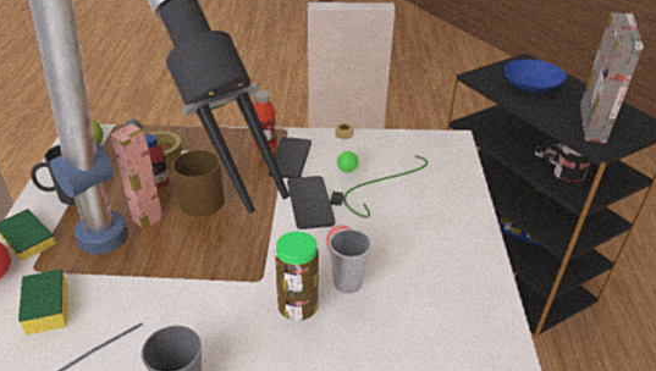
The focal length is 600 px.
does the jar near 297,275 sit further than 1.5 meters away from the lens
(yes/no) no
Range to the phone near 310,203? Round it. Close to 1.2 meters.
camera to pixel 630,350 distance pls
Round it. Its depth is about 2.0 meters.
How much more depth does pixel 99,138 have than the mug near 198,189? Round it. It's 0.2 meters deeper.
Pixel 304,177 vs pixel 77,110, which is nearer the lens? That would be pixel 77,110.
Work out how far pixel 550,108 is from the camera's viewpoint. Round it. Pixel 550,108 sits about 1.8 meters away.
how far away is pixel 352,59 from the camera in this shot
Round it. Approximately 2.6 meters.
